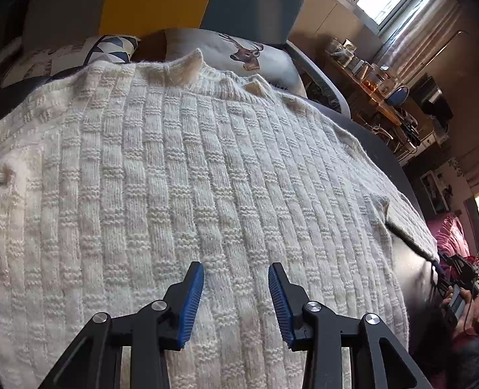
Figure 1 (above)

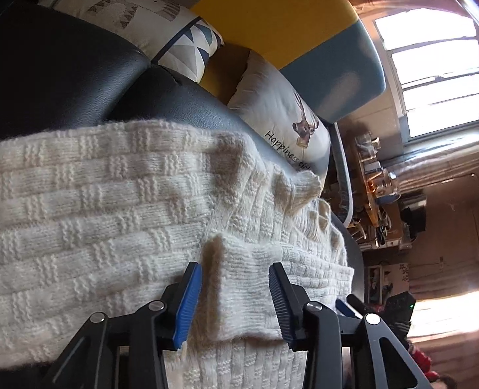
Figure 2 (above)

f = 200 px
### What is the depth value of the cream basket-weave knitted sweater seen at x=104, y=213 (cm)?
Roughly 8.5 cm.

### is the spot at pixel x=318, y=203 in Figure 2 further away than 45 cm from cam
No.

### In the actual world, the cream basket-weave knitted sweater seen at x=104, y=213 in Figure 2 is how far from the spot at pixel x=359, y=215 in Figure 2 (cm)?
Roughly 136.7 cm.

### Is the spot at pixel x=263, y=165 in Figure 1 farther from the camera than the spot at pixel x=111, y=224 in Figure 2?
Yes.

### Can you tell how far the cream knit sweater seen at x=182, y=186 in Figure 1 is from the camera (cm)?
Roughly 13.3 cm.

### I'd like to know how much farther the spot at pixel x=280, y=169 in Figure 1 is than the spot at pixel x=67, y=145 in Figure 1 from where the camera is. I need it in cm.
Roughly 7.9 cm.

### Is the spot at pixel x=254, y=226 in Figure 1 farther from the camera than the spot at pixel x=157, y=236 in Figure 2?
Yes.

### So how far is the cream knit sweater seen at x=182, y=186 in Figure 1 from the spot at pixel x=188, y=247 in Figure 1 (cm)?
Roughly 4.2 cm.

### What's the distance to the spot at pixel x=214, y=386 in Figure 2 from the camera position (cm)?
Roughly 9.5 cm.

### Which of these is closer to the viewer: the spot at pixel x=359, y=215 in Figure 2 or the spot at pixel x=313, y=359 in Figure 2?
The spot at pixel x=313, y=359 in Figure 2.

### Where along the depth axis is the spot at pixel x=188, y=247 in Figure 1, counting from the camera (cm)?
Roughly 11.4 cm.

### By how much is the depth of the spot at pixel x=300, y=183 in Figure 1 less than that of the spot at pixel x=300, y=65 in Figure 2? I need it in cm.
35.8 cm.

